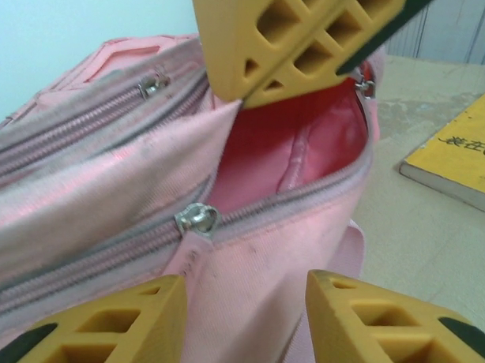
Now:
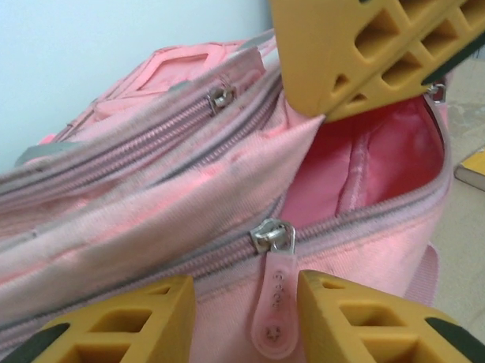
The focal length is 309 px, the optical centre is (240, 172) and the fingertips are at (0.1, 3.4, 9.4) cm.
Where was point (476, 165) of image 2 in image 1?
[419, 161]
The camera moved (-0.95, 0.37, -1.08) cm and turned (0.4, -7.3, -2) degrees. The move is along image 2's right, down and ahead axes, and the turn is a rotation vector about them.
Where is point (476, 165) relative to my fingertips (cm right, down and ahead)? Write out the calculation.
Same point in image 1: (419, 161)
Lens distortion: small
Without the rotation = (419, 161) rotated by (-0.4, 7.3, 2) degrees = (476, 170)
Parallax in y = 170 - 165 = 5 px, too small to triangulate
Depth ≈ 24.6 cm
Right of the camera ≈ 19.1 cm
Down from the camera ≈ -0.6 cm
Offset = (right, down, depth) - fingertips = (19.1, -0.6, 24.6) - (0.1, 3.4, 9.4) = (19.0, -4.0, 15.2) cm
Between the fingers? no
